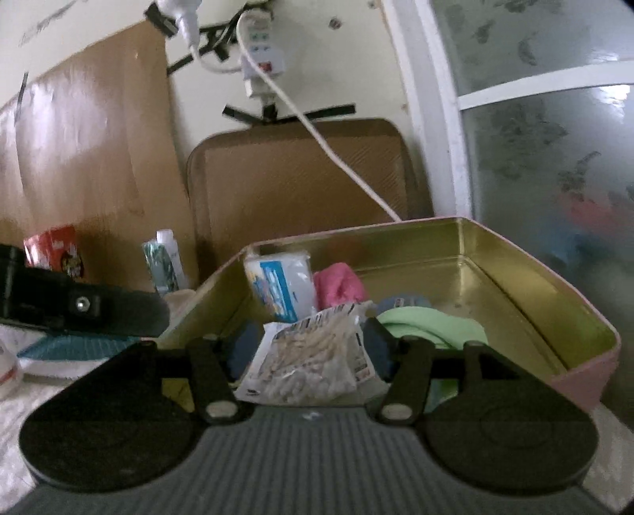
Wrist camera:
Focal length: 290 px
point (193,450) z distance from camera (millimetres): 42
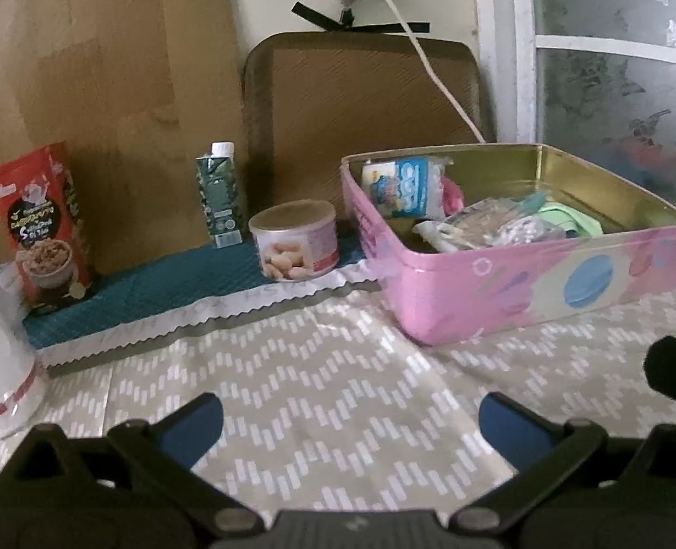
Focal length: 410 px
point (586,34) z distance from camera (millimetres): 446
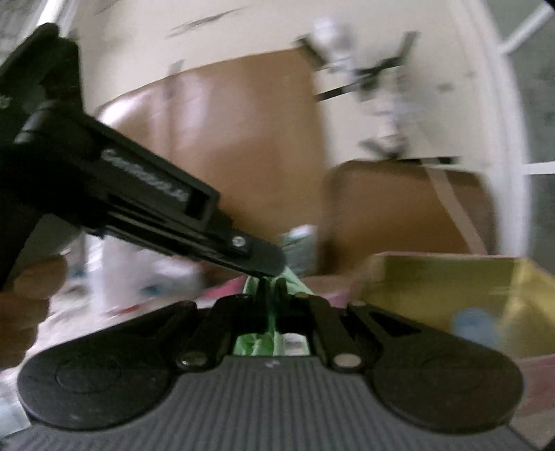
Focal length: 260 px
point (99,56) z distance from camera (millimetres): 720
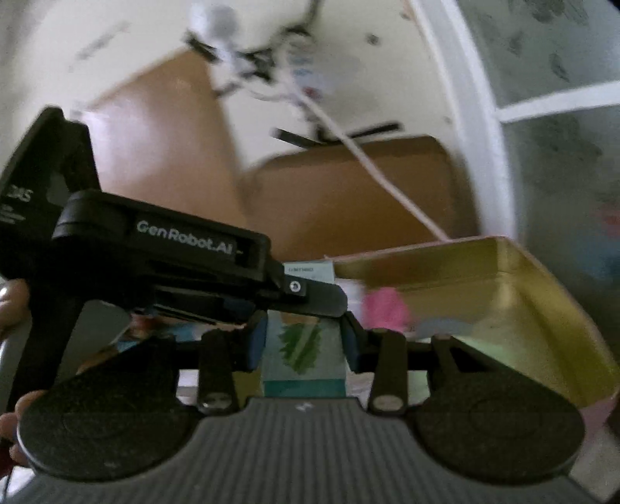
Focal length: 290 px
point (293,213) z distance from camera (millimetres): 485
